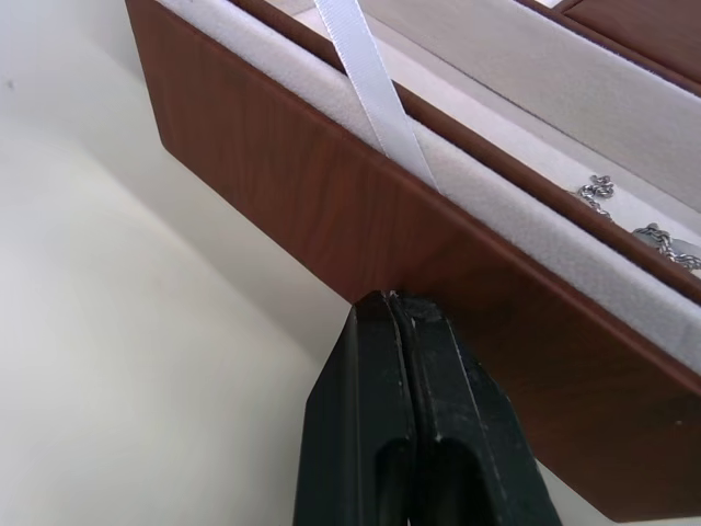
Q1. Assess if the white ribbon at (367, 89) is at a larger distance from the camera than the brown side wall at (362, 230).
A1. Nope.

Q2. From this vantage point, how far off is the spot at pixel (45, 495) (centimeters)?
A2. About 8.6cm.

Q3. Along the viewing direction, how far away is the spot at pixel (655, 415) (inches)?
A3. About 2.8in.

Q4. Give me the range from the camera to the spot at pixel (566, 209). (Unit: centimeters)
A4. About 7.0cm.

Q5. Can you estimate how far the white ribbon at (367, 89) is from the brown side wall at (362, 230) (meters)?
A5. About 0.030m.

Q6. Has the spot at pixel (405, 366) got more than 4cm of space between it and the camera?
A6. Yep.

